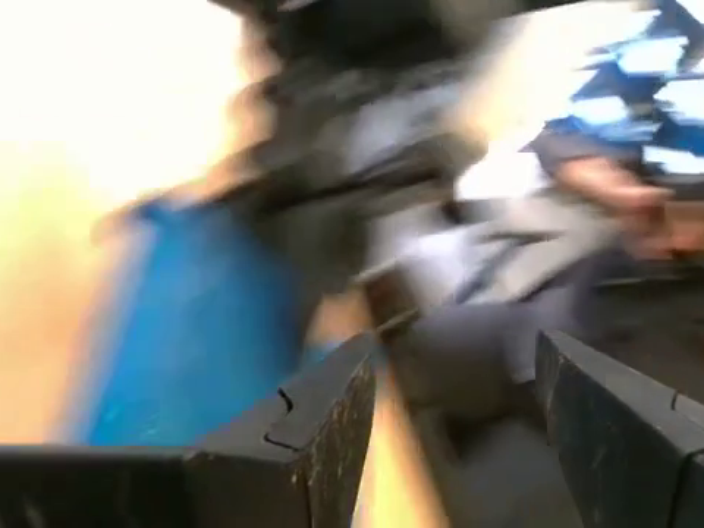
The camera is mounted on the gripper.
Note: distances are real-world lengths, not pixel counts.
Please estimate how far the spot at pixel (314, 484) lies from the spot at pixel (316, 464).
0.003 m
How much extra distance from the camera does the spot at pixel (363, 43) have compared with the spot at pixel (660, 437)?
0.178 m
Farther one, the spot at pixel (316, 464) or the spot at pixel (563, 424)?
The spot at pixel (563, 424)
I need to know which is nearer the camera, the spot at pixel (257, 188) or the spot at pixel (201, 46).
The spot at pixel (257, 188)
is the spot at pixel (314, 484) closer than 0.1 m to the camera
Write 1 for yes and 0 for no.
1
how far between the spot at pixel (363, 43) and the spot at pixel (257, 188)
0.088 m
